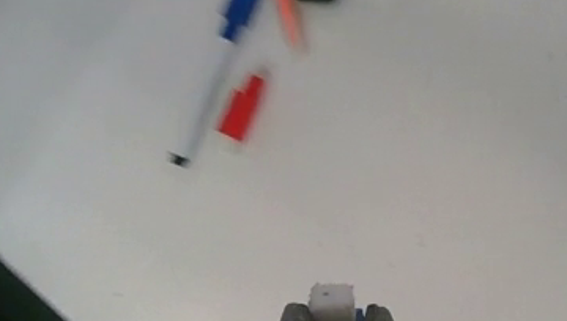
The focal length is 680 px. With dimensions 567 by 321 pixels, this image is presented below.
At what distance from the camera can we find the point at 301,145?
1.158 feet

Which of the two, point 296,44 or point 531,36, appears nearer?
point 531,36

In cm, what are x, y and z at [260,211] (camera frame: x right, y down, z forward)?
(-1.1, 2.7, 35.4)

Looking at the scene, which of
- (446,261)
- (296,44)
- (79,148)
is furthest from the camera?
(79,148)

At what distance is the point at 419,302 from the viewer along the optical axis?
1.040ft

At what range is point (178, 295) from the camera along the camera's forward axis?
0.362 m

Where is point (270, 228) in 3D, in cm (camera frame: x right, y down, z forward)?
(-0.6, 3.6, 35.1)

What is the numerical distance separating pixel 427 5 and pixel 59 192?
22.8 centimetres

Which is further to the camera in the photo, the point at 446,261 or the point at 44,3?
the point at 44,3

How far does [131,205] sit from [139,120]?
0.155 feet

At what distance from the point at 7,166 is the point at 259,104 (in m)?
0.160

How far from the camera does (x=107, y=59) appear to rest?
40.3 cm

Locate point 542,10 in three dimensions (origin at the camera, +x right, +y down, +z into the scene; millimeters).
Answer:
(124, -71, 322)

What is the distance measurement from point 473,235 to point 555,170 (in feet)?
0.158

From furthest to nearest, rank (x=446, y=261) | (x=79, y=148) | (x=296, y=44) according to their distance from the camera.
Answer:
(x=79, y=148) > (x=296, y=44) > (x=446, y=261)

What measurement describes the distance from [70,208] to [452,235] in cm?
21.5

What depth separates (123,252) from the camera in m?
0.378

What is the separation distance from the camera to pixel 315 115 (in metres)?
0.353

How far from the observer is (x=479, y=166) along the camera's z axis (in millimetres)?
319

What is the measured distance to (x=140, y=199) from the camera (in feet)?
1.247

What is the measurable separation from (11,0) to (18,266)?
159 millimetres

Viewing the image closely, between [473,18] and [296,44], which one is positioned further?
[296,44]

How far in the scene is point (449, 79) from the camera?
33.2 cm
